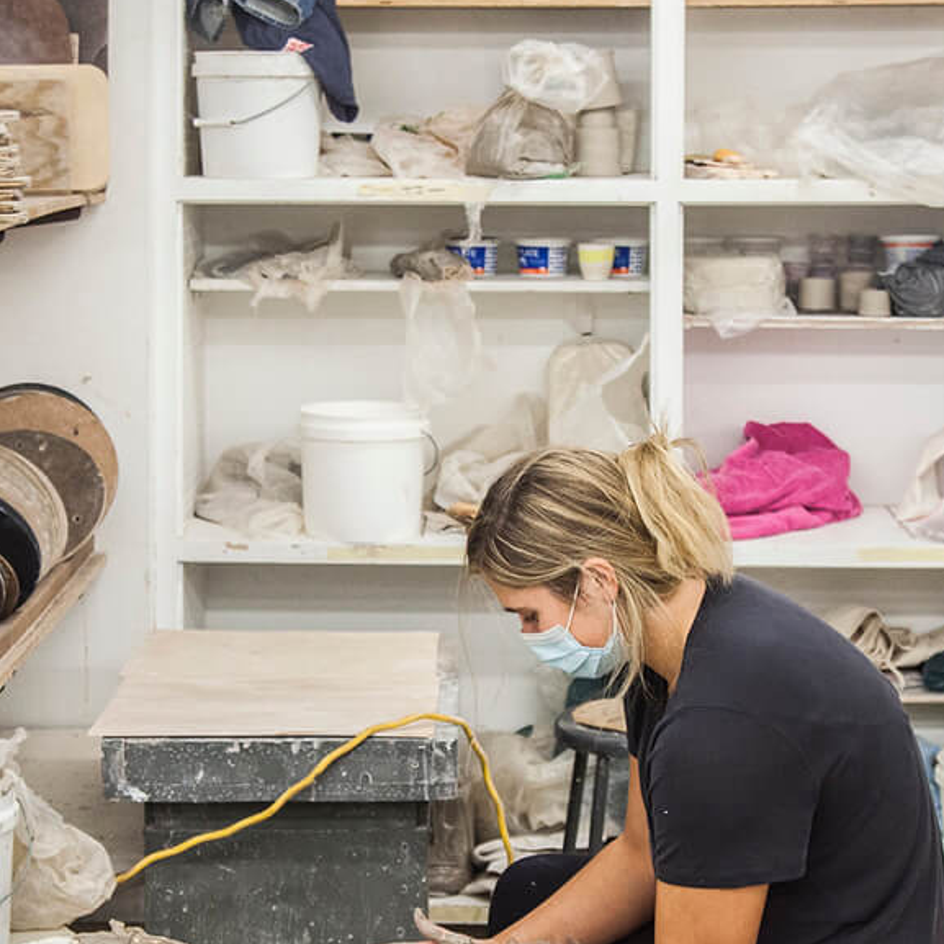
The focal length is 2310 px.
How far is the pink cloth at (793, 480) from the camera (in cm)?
494.9
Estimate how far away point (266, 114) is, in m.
4.750
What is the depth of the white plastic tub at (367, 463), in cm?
477.3
